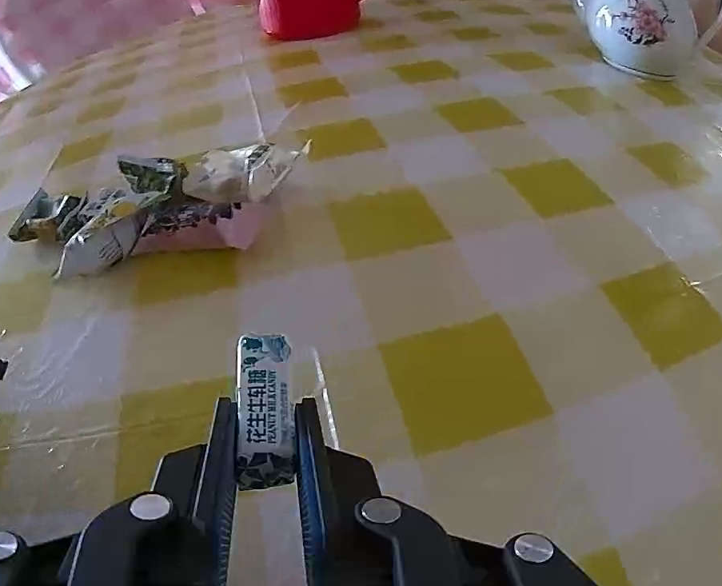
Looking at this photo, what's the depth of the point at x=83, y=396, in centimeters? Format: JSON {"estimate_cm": 18.8}
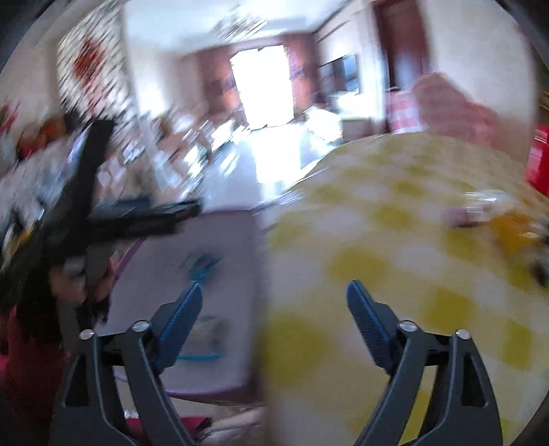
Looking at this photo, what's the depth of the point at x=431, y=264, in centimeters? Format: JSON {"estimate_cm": 18.9}
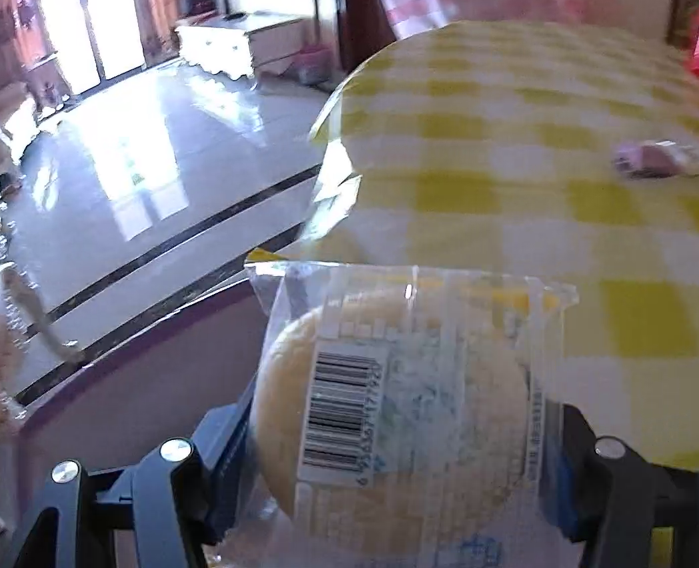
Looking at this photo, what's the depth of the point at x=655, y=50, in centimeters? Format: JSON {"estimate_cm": 66.4}
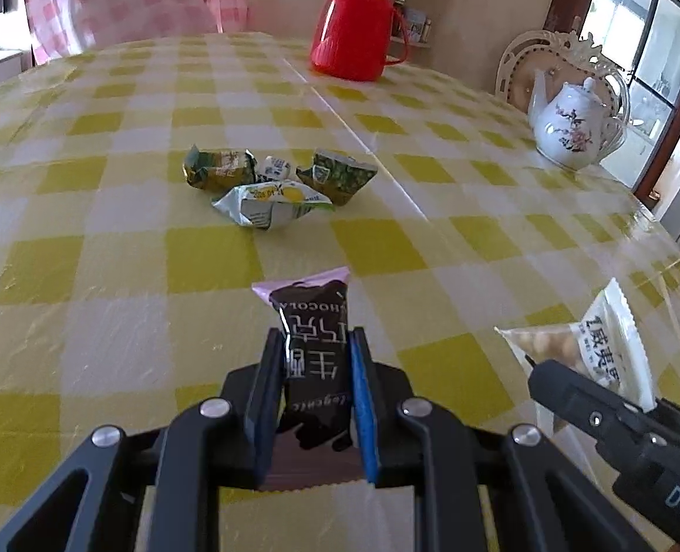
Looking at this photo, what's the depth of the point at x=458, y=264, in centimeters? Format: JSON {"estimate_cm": 25.4}
